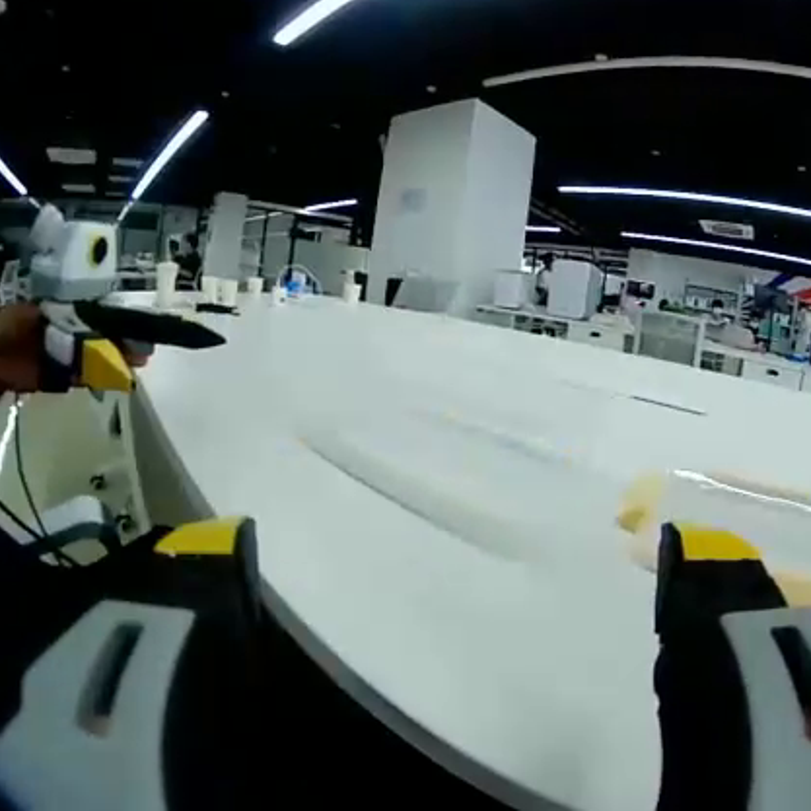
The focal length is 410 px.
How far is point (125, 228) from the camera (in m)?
4.716
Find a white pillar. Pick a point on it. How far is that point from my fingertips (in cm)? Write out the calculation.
Where the fingertips would meet: at (486, 517), depth ≈ 12.8 cm
White pillar: at (456, 183), depth ≈ 322.9 cm
Forward = object depth − fingertip depth = 322.9 − 12.8 = 310.1 cm
Right of the fingertips ≈ 1.9 cm
Down from the fingertips ≈ -144.2 cm
Total distance = √(forward² + right² + down²) = √(310.1² + 1.9² + (-144.2)²) = 342.0 cm
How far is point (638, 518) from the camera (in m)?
0.229
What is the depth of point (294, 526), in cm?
19.9
